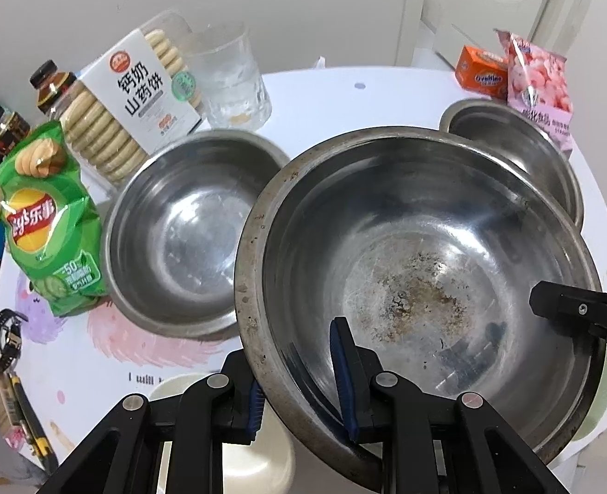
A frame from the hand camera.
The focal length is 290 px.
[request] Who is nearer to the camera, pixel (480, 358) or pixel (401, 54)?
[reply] Pixel (480, 358) sits closer.
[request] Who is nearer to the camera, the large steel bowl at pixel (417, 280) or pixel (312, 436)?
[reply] Pixel (312, 436) sits closer.
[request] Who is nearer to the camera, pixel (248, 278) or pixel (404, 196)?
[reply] Pixel (248, 278) sits closer.
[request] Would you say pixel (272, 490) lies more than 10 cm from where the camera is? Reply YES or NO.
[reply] YES
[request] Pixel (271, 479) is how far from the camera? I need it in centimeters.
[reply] Approximately 17.3 cm.
